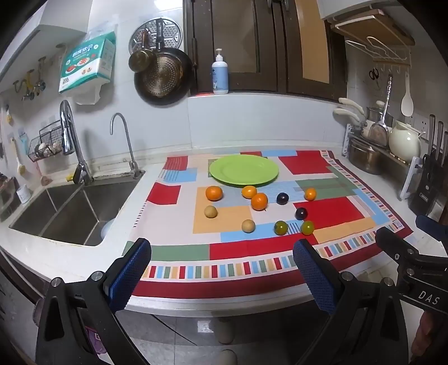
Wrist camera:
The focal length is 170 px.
Operator: depth from camera for the desk at pixel x=84, y=252
Options: 588 mm | 270 mm
Robot: 270 mm
Operator: Tell me the distance from the viewpoint to the patterned cloth at pixel x=179, y=252.
Options: 292 mm | 448 mm | 190 mm | 687 mm
Robot: 292 mm
Operator: Now find how far the empty green plate at pixel x=243, y=170 is from the patterned cloth at pixel x=179, y=252.
Options: 161 mm | 352 mm | 109 mm | 238 mm
Robot: 352 mm
Operator: The empty green plate at pixel x=243, y=170 or the spot at pixel x=285, y=186: which one is farther away from the camera?
Options: the empty green plate at pixel x=243, y=170 | the spot at pixel x=285, y=186
Robot: the empty green plate at pixel x=243, y=170
Operator: In terms of distance from the camera, by what margin does the spot at pixel x=317, y=94 exceed the spot at pixel x=361, y=239?
Options: 342 mm | 157 mm | 72 mm | 33 mm
Robot: 342 mm
Operator: Need depth of the spot at pixel x=355, y=215 from the camera.
Options: 183 mm | 337 mm | 617 mm
Robot: 337 mm
Operator: Tell me how far into the scene the spot at pixel x=215, y=99 sits, measured from the camera.
Options: 571 mm | 1250 mm
Robot: 571 mm
